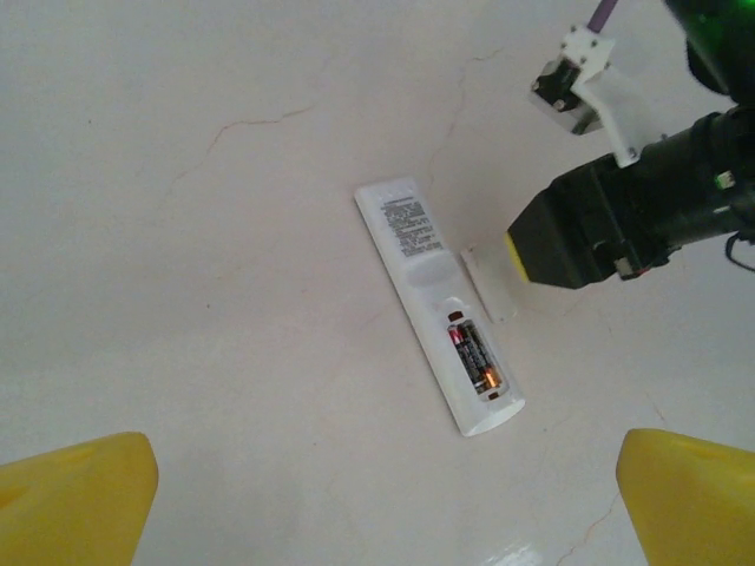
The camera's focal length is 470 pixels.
Vertical direction in the photo, the remote control near column 415, row 254 to the batteries near column 474, row 354: down.
To avoid the batteries near column 474, row 354, the gripper should sidestep left.
The correct sideways move for the gripper to avoid the remote control near column 415, row 254 is to the left.
